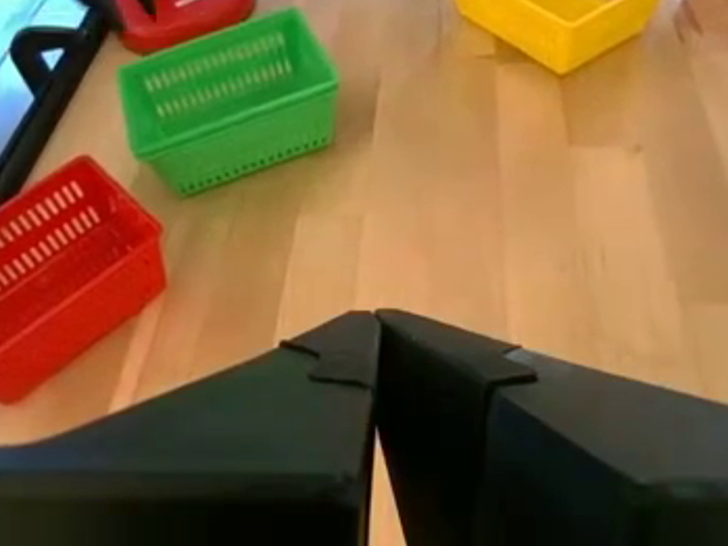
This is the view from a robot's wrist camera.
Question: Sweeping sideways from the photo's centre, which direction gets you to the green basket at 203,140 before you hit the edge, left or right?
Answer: Left

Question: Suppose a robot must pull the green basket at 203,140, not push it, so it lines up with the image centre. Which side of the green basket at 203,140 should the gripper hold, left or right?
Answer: Right

